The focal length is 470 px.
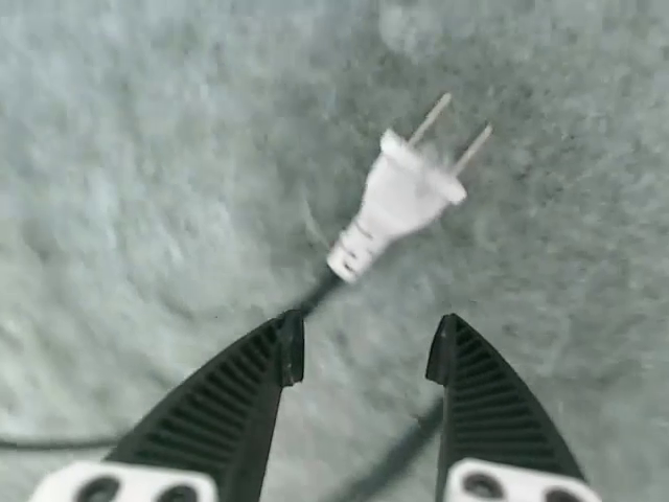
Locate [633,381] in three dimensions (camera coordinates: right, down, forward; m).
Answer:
(0.083, 0.037, 0.129)

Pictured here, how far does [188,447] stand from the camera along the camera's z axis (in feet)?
0.275

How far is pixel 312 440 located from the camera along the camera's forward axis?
14.8 cm

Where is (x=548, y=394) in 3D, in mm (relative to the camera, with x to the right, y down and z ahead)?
(61, 42, 134)

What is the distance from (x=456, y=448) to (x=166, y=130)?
0.352 ft

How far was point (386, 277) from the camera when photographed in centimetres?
13.3

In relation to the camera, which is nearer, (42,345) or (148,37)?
(148,37)

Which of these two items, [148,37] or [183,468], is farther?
[148,37]

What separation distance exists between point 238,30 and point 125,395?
116mm

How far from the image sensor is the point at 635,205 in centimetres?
11.8

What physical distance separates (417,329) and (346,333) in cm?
2.0

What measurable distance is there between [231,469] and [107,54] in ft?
0.366

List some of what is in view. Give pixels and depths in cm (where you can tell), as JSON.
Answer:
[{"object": "thin black cord", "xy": [315, 298]}, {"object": "grey counter", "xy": [127, 157], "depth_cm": 13.6}, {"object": "loose two-prong plug", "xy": [402, 200], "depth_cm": 12.3}]

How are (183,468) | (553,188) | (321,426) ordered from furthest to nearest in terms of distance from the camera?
1. (321,426)
2. (553,188)
3. (183,468)

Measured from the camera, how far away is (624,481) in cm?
13.6

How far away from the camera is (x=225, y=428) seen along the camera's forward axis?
0.089 metres

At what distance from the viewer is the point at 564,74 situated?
114 millimetres

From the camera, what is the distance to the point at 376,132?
4.87 inches
